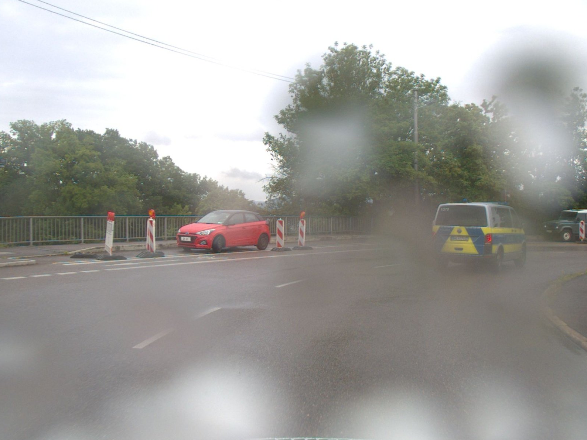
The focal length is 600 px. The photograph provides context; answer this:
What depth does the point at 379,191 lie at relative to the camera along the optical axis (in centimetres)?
3489

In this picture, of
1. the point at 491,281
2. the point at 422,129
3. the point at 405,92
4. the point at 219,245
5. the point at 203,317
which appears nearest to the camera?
the point at 203,317

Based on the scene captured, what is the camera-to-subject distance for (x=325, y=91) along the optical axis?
4533 centimetres

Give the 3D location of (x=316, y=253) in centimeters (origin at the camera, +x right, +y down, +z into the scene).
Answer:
(84, 119, 2244)

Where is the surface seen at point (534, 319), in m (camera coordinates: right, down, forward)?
(3.81, 1.50, 9.55)

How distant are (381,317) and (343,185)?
26.3m

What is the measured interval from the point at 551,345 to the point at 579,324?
134 centimetres

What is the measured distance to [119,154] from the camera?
72762 millimetres

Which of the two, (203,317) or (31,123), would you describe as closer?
(203,317)

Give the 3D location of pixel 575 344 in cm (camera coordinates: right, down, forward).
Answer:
(359, 152, 771)

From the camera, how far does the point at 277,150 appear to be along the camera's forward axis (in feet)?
144

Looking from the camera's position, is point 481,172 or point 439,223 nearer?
point 439,223

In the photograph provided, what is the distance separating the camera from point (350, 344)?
7390mm

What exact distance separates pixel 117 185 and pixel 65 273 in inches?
2158

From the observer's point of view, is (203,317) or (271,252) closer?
(203,317)

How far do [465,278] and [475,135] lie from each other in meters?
29.6

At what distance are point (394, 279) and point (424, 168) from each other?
977 inches

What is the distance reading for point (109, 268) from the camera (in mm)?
15285

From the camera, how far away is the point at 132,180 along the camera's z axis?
68.2 meters

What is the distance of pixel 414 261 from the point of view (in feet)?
65.6

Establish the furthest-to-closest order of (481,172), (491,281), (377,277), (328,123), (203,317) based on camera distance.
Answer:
(481,172)
(328,123)
(491,281)
(377,277)
(203,317)

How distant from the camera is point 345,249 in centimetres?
2450

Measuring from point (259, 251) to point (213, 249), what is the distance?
1905 mm
